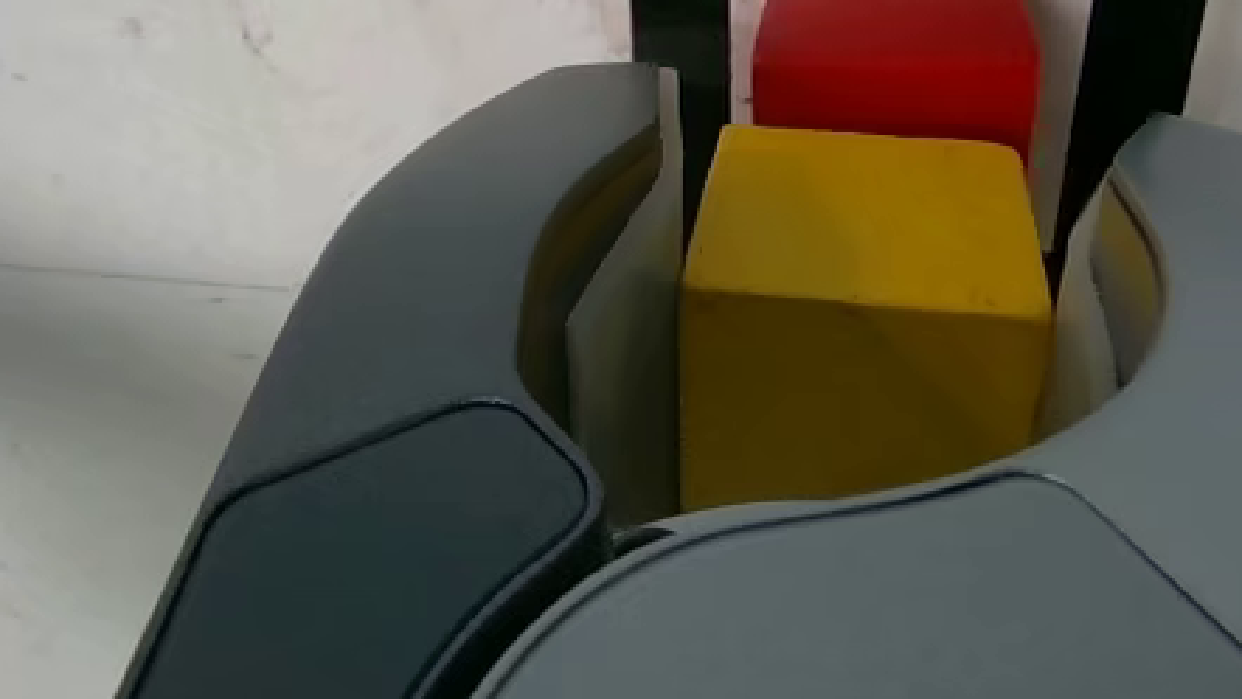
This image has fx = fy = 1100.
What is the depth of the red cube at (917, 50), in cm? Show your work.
Real size ≈ 4.1 cm
Opposite edges: (762, 21), (1038, 74)
Size in pixels = √((1038 - 762)² + (74 - 21)²) = 281 px
Depth = focal length · real size / size in pixels = 1100 · 4.1 / 281 = 16.0 cm
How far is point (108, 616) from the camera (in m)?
0.332
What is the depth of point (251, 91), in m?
0.222
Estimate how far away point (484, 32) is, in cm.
20.6
